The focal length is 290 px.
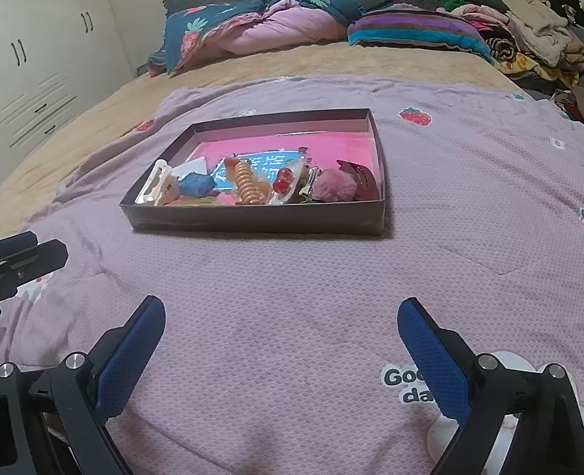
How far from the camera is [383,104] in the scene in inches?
18.65

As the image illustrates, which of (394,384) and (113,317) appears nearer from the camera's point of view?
(394,384)

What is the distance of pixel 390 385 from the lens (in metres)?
0.169

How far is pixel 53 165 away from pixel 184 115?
50.1 cm

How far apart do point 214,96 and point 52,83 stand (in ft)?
6.885

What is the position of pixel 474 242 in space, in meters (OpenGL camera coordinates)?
(0.173, -0.007, -0.233)

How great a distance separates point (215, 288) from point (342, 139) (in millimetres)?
285

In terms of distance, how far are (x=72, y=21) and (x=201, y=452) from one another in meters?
2.964

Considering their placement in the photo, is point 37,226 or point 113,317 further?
point 37,226

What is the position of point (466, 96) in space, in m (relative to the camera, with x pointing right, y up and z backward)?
(0.382, 0.296, -0.482)

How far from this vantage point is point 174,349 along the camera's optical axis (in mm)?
207

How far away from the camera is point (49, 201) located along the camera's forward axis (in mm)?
422

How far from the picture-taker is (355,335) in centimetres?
20.1

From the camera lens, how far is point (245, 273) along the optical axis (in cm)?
25.6

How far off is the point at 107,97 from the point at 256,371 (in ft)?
9.425

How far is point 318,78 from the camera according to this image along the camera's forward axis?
614 millimetres

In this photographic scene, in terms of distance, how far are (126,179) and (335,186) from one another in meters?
0.362

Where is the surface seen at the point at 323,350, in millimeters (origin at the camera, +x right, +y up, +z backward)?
(23, -82, -196)

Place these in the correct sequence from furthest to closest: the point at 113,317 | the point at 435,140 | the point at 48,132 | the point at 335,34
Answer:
the point at 48,132 > the point at 335,34 > the point at 435,140 > the point at 113,317

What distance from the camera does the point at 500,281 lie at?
19.8 cm

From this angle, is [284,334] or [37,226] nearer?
[284,334]

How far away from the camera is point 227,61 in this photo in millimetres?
1124

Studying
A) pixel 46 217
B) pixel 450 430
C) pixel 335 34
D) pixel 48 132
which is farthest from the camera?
pixel 48 132
